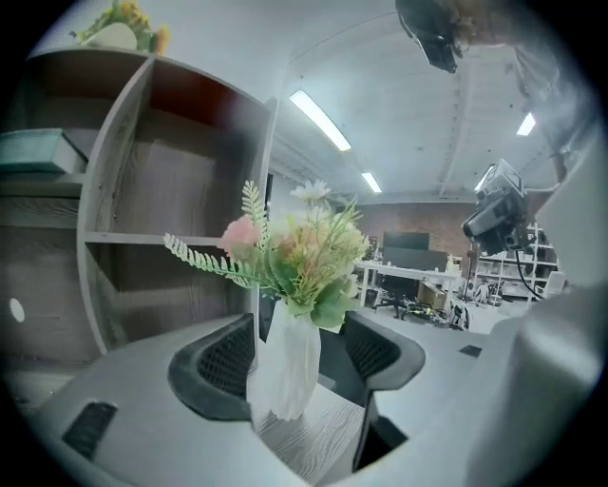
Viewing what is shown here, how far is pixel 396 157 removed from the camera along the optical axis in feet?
7.476

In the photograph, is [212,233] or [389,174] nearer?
[212,233]

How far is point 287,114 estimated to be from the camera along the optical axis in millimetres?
1589

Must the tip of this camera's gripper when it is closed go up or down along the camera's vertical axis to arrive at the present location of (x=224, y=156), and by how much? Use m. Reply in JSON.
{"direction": "up", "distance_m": 0.234}

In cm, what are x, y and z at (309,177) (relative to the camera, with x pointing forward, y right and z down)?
(369.5, 14.5, -181.2)

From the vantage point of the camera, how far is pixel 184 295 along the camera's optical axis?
20.9 centimetres

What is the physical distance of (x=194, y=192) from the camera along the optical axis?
0.701 ft

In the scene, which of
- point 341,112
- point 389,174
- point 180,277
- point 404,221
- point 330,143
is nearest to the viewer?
point 180,277

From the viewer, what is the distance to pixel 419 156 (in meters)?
2.047

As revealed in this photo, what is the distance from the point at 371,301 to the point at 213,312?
2.304 m

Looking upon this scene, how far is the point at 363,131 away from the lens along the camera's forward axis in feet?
5.992

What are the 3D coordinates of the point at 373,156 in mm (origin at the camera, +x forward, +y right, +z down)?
(2419, 1382, -1731)

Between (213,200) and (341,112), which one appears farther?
(341,112)

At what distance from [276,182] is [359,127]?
86.21 inches

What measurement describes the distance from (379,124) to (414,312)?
2.511 meters

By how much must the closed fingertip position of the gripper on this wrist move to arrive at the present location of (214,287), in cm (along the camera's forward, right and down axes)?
(14.7, -18.9, 3.5)

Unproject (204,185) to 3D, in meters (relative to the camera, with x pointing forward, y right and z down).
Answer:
(0.227, -0.186, -0.109)

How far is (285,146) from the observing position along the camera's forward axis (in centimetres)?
231.5

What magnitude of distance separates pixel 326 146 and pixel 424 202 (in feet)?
11.100

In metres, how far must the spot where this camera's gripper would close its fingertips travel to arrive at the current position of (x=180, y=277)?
0.245

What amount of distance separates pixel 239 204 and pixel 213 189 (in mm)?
64

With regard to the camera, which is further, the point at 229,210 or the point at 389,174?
the point at 389,174

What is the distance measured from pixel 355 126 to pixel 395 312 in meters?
2.843

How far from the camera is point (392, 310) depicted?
6.064 feet

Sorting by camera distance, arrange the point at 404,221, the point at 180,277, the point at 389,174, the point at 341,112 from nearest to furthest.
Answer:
1. the point at 180,277
2. the point at 341,112
3. the point at 389,174
4. the point at 404,221

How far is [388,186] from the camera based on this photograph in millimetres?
3656

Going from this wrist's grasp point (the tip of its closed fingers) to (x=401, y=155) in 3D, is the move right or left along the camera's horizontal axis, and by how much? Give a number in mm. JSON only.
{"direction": "right", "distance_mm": 1860}
